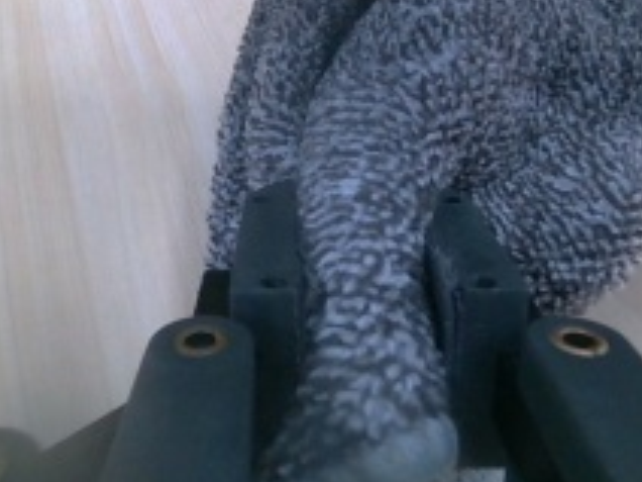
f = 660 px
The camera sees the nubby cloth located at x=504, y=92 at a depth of 4.1 inches.
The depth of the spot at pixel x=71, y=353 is 6.6 inches.
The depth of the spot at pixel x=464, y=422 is 3.2 inches.
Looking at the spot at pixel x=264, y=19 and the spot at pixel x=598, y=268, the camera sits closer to the spot at pixel x=598, y=268.
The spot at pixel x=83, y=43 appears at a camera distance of 9.1 inches.
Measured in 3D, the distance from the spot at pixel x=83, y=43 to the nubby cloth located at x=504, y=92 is 7.0 inches.
